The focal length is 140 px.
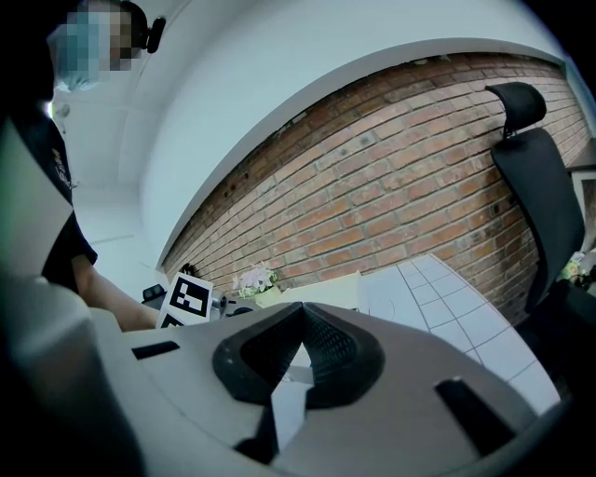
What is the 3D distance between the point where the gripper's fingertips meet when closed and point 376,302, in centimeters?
32.2

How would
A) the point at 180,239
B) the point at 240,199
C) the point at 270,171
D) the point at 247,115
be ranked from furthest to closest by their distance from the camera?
1. the point at 180,239
2. the point at 240,199
3. the point at 270,171
4. the point at 247,115

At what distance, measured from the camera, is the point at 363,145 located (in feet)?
1.409

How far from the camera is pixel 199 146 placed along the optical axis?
1.920 ft

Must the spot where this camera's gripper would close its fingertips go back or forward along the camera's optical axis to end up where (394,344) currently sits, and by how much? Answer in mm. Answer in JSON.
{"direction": "back", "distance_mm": 62}

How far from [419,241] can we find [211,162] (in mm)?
938

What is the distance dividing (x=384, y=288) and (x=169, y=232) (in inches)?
60.80

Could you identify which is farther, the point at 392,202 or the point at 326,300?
the point at 392,202

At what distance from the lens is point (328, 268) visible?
57.0 cm

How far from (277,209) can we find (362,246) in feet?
1.286

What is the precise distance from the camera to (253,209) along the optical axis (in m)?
0.690

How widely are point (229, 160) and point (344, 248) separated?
25.37 inches

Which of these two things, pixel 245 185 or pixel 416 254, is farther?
pixel 245 185

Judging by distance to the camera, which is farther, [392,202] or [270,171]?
[270,171]

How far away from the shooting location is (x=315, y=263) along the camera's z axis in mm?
592

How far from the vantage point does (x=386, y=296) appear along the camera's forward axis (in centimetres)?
32.0

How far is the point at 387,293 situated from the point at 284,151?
654mm

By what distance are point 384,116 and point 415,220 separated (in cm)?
39.0

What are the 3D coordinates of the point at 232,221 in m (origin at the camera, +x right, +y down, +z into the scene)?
(-0.395, -0.085, 0.779)

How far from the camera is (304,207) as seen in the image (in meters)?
0.571

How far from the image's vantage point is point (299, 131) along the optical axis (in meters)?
0.517

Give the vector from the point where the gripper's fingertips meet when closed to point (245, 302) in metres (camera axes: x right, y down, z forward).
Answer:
(-0.097, 0.075, 0.140)

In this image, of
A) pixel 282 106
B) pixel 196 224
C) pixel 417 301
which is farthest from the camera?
pixel 196 224

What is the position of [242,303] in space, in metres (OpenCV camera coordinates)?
(-0.108, 0.129, 0.242)

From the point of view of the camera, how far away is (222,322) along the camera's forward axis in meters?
0.061

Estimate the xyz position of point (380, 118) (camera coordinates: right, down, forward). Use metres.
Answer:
(0.293, -0.425, 0.380)

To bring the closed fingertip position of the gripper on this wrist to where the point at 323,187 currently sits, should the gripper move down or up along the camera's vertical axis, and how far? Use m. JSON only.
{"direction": "up", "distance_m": 0.239}
